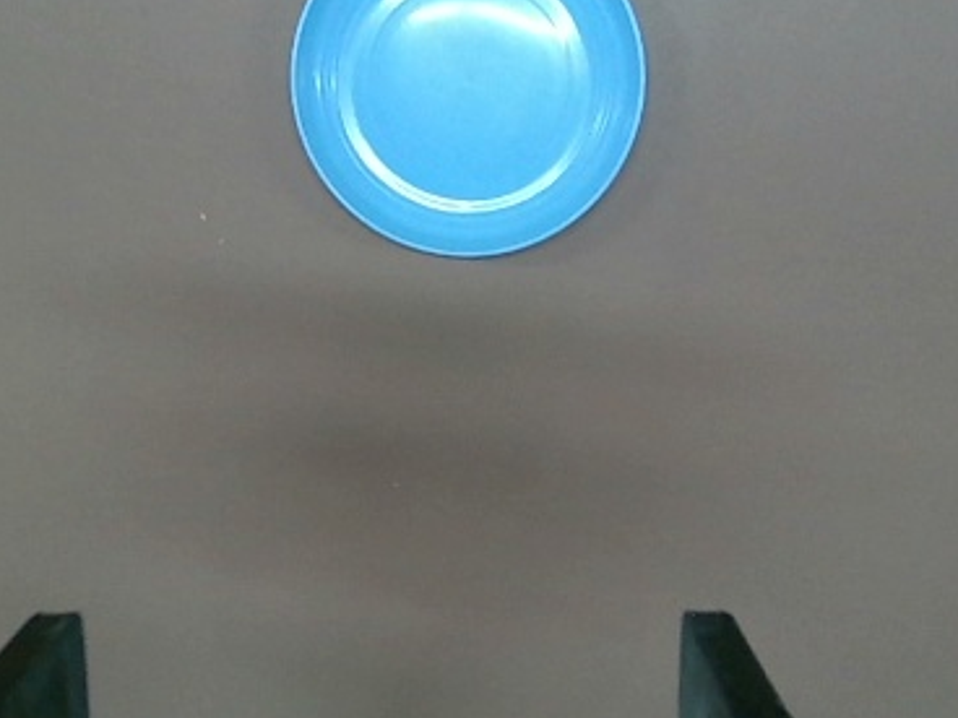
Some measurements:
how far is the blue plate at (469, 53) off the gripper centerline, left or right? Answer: right: 2.1 cm
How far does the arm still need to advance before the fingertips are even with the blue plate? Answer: approximately 42.1 cm
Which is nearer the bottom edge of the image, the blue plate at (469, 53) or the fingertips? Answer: the fingertips
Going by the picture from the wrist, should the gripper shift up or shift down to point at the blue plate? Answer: up
